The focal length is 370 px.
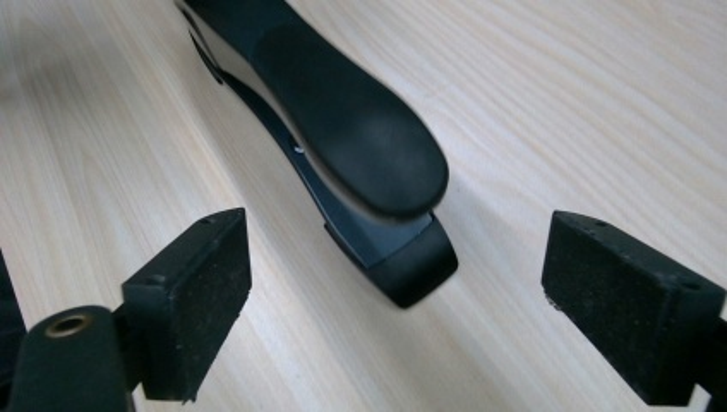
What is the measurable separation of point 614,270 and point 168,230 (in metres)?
0.22

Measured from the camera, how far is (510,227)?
200 millimetres

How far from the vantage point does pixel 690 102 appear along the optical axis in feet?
0.70

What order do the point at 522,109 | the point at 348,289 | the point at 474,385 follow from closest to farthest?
the point at 474,385 < the point at 348,289 < the point at 522,109

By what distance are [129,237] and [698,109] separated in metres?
0.34

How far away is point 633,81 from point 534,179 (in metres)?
0.09

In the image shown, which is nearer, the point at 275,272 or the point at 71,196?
the point at 275,272

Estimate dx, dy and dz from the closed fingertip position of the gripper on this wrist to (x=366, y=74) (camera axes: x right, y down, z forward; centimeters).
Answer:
(-0.8, -5.0, 1.1)

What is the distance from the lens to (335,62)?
0.13 m

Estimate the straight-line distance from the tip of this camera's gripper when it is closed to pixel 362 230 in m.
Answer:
0.08

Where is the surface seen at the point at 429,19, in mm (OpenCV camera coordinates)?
(46, -128, 256)

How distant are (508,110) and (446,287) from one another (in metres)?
0.11

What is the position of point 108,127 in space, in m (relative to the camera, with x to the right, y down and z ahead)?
(-0.173, -0.053, 0.252)

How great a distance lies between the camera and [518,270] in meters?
0.19

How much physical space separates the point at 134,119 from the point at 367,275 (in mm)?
195

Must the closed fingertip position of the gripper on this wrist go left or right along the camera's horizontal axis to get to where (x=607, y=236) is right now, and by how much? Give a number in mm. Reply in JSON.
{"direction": "right", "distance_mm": 44}

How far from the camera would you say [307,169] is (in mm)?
208

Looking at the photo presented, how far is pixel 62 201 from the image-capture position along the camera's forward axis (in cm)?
23.5

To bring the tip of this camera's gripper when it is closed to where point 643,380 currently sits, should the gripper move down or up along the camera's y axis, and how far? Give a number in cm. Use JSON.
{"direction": "down", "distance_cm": 2.6}

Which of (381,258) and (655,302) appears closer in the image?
(655,302)

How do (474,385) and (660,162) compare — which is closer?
(474,385)

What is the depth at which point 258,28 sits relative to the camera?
144 mm

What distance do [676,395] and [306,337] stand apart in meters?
0.15

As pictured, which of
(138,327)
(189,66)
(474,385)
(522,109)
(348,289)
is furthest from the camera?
(189,66)

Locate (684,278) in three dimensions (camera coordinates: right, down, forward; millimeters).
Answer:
(57, 13, 65)

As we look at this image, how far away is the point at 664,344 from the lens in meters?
0.07

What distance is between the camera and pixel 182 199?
0.23 meters
